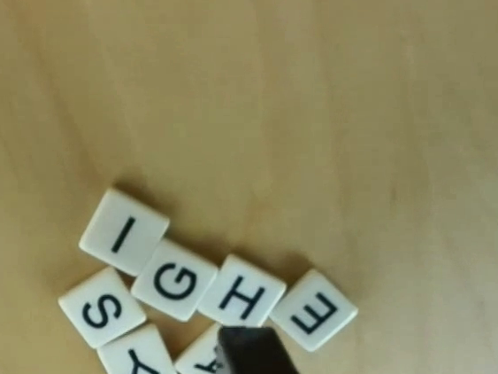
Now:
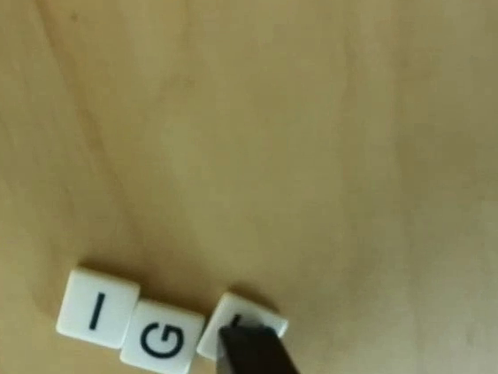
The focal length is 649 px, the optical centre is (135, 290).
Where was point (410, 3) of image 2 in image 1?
out of view
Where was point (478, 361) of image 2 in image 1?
[405, 216]
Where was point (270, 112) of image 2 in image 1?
out of view
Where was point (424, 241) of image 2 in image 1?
[345, 86]
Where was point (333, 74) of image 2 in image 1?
out of view
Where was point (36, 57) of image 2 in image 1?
out of view
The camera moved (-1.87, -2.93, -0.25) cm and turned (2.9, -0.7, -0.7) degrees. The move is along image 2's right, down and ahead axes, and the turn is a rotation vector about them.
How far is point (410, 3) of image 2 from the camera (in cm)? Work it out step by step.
Match in image 1: out of view, so can't triangulate
Depth by eye ≈ 14.6 cm
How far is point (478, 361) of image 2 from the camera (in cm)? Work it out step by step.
Match in image 1: (405, 216)
Lens distortion: small
Corrected for the turn = (405, 216) rotated by (-2.9, 0.7, 0.7) degrees = (414, 252)
Shift in y = 252 − 361 = -109 px
Pixels from centre = 252 − 290 = -38 px
Depth = (focal length × move down − pixels from centre × move ahead) / shift = (649 × (-2.93) − (-38) × (-0.25)) / (-109) = (-1901.57 − 9.5) / (-109) = -1911.07 / (-109) = 17.5 cm
